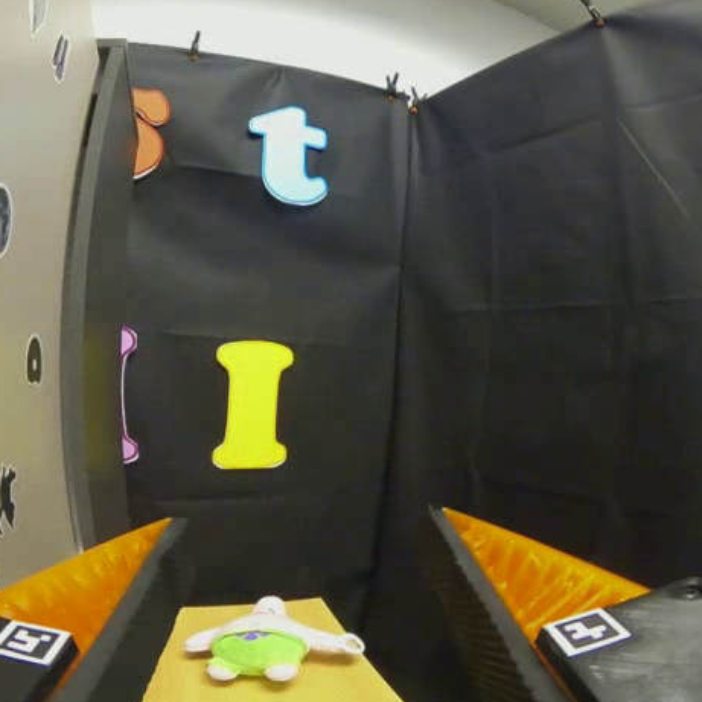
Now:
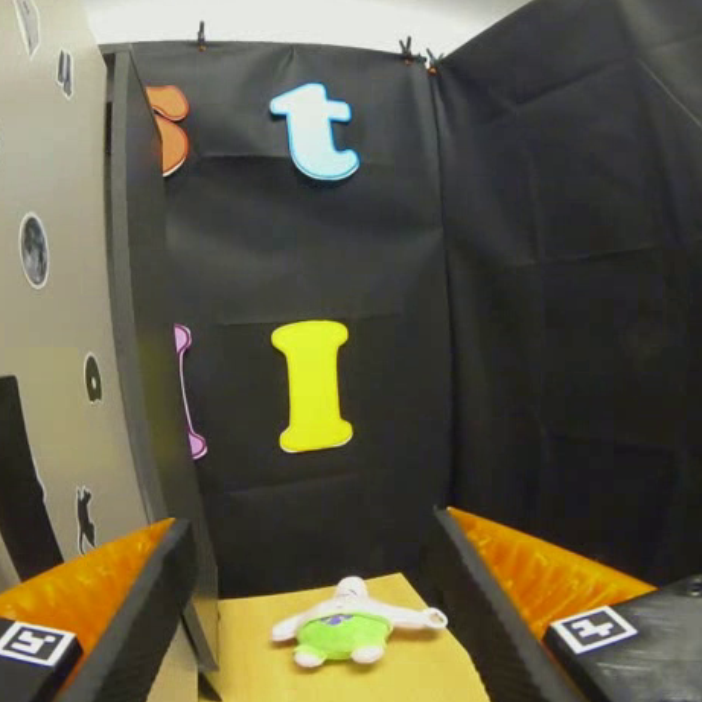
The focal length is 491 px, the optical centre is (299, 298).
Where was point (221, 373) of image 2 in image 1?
[162, 382]
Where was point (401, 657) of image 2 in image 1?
[315, 678]
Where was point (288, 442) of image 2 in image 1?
[220, 458]
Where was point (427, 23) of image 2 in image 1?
[415, 61]
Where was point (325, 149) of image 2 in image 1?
[296, 174]
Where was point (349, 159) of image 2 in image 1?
[318, 186]
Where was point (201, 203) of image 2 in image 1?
[166, 210]
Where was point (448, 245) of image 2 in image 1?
[402, 282]
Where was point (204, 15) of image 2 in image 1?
[201, 26]
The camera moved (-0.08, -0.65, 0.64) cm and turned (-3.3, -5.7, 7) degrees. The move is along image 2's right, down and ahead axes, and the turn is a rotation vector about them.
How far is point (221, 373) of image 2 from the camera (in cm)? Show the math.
Same point in image 1: (162, 382)
Lens distortion: too large to triangulate
Depth by eye ≈ 90.5 cm
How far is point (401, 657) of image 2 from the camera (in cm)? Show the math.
Same point in image 1: (315, 678)
Lens distortion: too large to triangulate
Depth by eye ≈ 52.8 cm
